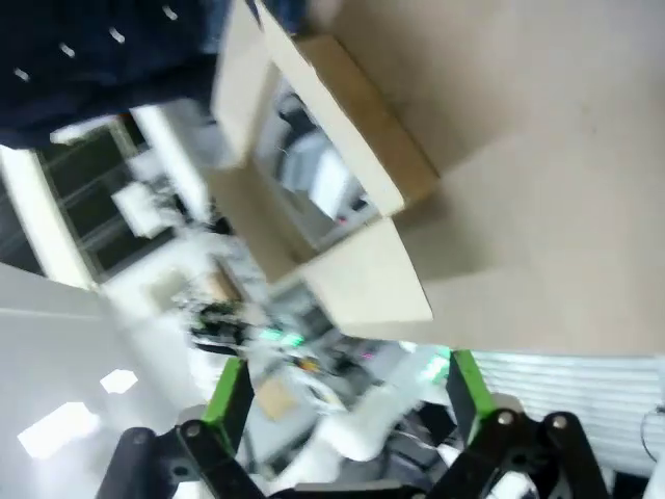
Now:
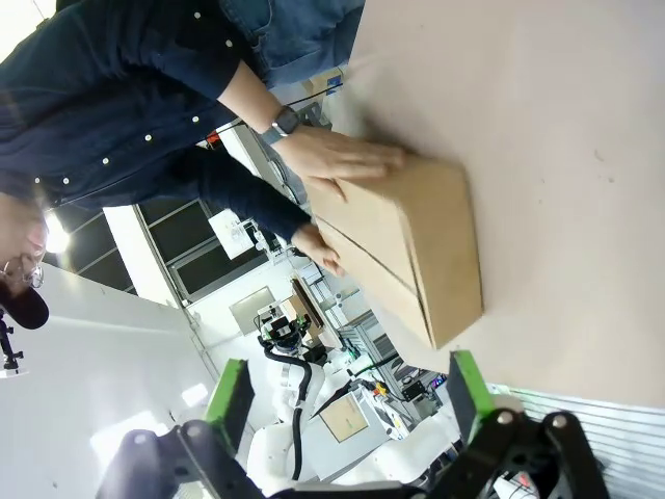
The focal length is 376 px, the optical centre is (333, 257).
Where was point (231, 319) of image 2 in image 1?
[145, 299]
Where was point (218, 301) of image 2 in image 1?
[129, 281]
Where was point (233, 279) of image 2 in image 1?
[142, 256]
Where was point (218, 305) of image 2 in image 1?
[130, 284]
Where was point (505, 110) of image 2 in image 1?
[491, 60]
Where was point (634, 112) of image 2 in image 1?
[629, 71]
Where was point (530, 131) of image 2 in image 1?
[517, 81]
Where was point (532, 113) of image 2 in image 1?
[521, 64]
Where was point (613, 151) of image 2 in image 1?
[604, 104]
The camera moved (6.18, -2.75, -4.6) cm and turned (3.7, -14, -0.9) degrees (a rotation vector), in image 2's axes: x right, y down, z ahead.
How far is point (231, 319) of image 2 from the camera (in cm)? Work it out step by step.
Match in image 1: (145, 299)
Lens distortion: too large to triangulate
Depth by eye ≈ 533.2 cm
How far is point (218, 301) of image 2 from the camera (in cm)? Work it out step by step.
Match in image 1: (129, 281)
Lens distortion: too large to triangulate
Depth by eye ≈ 534.1 cm
